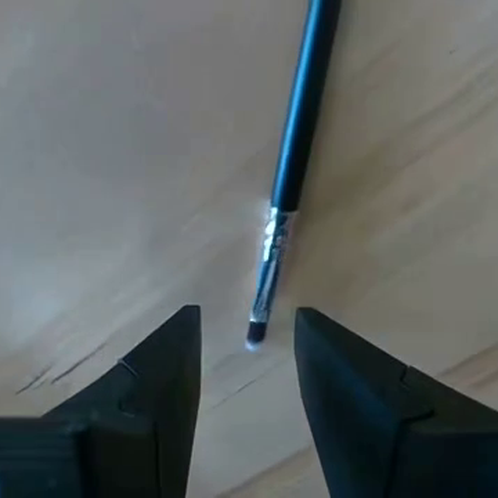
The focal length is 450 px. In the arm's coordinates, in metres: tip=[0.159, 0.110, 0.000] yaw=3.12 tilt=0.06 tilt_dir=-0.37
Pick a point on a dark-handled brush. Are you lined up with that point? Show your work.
Dark-handled brush: at (302, 111)
Where the gripper would land: (255, 320)
Offset right in the image ≈ 0.009 m
Offset up in the image ≈ 0.051 m
Image right, in the arm's axes = (cos(yaw), sin(yaw)) = (cos(3.12), sin(3.12)) = (-1.000, 0.022)
Image up, in the arm's axes = (-sin(yaw), cos(yaw)) = (-0.022, -1.000)
Move = offset right × image right + offset up × image up = 0.009 × (-1.000, 0.022) + 0.051 × (-0.022, -1.000) = (-0.010, -0.051) m
Goal = tip + move = (0.159, 0.110) + (-0.010, -0.051) = (0.149, 0.059) m
Length of the move = √((-0.010)² + (-0.051)²) = 0.052 m
Lined up (within 0.02 m)? 0.052 ≥ 0.02, so no
